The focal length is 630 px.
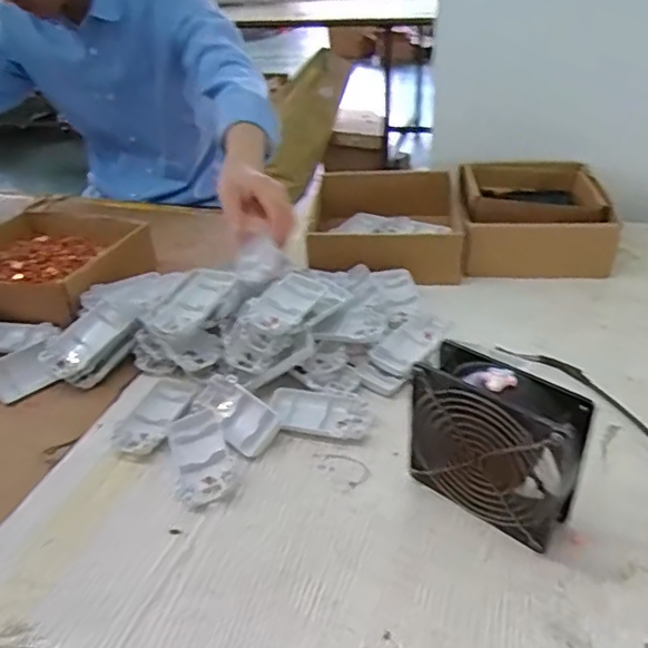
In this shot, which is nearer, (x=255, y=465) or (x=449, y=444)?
(x=449, y=444)

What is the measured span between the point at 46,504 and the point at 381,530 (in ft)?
0.90

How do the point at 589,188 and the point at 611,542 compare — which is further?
the point at 589,188

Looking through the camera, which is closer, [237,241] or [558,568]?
[558,568]

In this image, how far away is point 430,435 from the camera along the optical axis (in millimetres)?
469

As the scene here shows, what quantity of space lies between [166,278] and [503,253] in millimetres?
395

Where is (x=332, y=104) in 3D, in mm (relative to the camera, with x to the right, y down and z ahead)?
(33, -877, 2498)

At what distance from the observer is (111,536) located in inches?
18.92

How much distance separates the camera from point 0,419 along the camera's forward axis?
1.970 feet

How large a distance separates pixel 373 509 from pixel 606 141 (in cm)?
93.9

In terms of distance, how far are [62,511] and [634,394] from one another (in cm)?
51.0

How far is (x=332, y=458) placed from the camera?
54.1 cm

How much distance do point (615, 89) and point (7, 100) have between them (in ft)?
3.61

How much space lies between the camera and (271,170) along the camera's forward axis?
8.766 ft

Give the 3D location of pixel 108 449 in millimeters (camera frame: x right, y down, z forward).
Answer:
(-190, 110, 552)

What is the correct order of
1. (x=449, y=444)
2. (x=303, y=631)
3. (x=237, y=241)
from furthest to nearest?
1. (x=237, y=241)
2. (x=449, y=444)
3. (x=303, y=631)

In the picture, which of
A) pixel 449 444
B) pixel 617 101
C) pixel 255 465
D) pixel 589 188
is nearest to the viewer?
pixel 449 444

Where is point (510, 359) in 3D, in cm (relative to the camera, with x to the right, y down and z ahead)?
(18.3, 3.4, 61.4)

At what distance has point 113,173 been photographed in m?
1.36

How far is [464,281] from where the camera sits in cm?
75.7

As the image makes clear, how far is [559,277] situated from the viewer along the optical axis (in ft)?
2.49

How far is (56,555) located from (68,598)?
0.04 meters

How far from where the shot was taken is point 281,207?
70.2 cm
